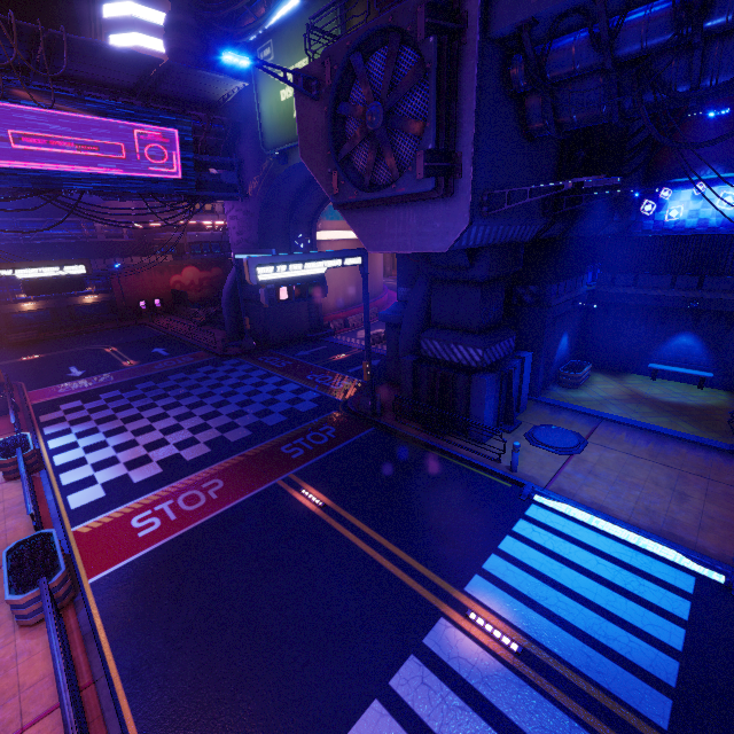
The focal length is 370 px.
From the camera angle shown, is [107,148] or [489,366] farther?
[107,148]

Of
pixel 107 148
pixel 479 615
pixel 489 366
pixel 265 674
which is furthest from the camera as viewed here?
pixel 107 148

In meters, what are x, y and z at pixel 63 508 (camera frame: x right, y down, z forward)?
(-9.84, 4.60, 11.91)

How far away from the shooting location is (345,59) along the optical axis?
1023cm

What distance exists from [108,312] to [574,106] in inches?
1850

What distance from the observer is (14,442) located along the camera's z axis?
14.0 metres

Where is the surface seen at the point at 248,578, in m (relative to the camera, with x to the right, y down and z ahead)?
(-2.95, 5.27, 9.13)

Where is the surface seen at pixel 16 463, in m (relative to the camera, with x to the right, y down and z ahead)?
(-12.58, 3.48, 13.18)

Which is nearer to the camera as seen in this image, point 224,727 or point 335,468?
point 224,727

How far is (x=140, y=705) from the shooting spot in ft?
22.0

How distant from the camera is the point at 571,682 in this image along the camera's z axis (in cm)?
674

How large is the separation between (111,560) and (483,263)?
562 inches

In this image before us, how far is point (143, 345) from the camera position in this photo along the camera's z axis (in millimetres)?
31078

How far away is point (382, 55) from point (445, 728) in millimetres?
14952

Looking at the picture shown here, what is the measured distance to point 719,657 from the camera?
277 inches

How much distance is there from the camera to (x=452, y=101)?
902 cm

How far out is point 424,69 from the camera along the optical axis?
881 centimetres

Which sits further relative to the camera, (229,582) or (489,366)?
(489,366)

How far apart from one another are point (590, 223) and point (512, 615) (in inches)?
766

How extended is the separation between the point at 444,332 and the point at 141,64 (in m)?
18.8

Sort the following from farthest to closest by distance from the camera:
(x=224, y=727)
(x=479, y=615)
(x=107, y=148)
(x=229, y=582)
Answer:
(x=107, y=148)
(x=229, y=582)
(x=479, y=615)
(x=224, y=727)

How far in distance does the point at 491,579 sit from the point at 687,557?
15.9 ft

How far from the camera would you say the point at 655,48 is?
7871 millimetres
